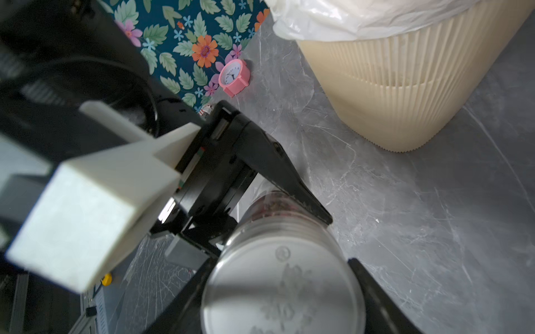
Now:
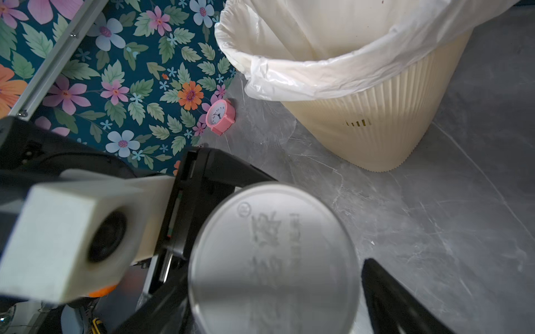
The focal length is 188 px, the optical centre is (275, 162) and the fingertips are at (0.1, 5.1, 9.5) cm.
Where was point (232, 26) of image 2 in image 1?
out of view
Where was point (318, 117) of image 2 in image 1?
[347, 73]
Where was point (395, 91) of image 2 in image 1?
[452, 39]
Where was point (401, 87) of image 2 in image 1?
[460, 34]
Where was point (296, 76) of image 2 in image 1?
[340, 4]
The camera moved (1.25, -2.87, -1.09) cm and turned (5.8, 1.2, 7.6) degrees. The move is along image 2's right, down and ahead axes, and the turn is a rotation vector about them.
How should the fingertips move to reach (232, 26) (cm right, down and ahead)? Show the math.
Match in image 1: out of view, so can't triangulate
Depth ≈ 23.1 cm
Right of the camera ≈ -5.4 cm
Down from the camera ≈ -15.8 cm
From the fingertips = (right, down, depth) - fingertips = (-5.4, -15.8, 23.1) - (0.1, 5.1, 9.5) = (-5.5, -20.9, 13.6) cm
Between the fingers? no
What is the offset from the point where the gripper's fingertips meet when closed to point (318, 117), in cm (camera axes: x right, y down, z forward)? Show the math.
Match in image 1: (347, 73)
Lens distortion: small, but non-square pixels can throw off triangulation
Depth ≈ 22.7 cm
Right of the camera ≈ 5.1 cm
Down from the camera ≈ -5.2 cm
From the fingertips = (right, down, depth) - fingertips = (5.1, -5.2, 22.7) - (0.1, 5.1, 9.5) = (5.0, -10.3, 13.2) cm
Between the fingers? no
